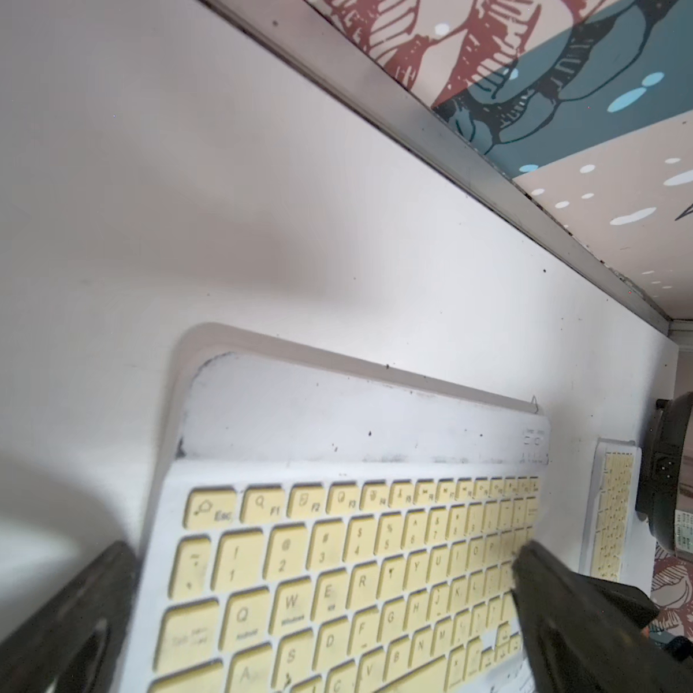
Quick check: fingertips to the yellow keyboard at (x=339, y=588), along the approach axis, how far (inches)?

Approximately 0.9 in

